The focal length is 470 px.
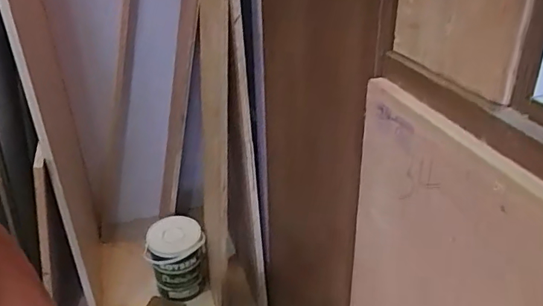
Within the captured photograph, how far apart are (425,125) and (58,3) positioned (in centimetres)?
134.7

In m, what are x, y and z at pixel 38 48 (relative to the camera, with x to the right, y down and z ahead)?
(-0.781, -0.350, 1.492)

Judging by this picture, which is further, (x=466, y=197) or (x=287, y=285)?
(x=287, y=285)

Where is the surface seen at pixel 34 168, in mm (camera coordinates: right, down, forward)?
(-579, 38, 1098)

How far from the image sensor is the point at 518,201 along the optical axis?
1.354 feet

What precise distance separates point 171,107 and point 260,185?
1.818 feet

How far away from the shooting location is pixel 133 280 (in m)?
1.83

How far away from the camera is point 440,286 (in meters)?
0.59

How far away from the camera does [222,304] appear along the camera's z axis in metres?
1.55

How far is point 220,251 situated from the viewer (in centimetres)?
158.2

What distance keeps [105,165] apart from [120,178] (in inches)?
3.60

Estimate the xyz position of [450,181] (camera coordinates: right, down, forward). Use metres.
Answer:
(0.174, 0.027, 0.493)

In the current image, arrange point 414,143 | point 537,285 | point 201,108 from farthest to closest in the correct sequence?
point 201,108 → point 414,143 → point 537,285

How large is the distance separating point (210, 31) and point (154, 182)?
0.77 m

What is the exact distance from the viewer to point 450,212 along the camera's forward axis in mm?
515

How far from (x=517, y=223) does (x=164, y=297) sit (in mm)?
1370

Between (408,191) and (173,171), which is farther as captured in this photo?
(173,171)

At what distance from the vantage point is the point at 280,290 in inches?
56.37

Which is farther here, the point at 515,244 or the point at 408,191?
the point at 408,191

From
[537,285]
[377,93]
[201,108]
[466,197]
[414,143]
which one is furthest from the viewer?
[201,108]

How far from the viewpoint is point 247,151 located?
4.272 ft

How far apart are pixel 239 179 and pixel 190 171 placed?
55.0 cm

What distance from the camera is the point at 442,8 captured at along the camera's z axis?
1.630 ft
